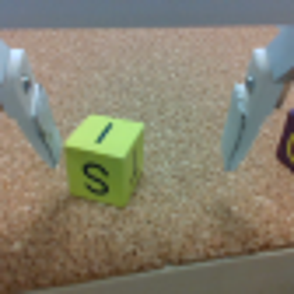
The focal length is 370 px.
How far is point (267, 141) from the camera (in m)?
0.263
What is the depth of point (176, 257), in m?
0.180
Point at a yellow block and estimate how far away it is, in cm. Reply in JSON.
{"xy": [103, 159], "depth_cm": 18.8}
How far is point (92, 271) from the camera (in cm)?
17.2
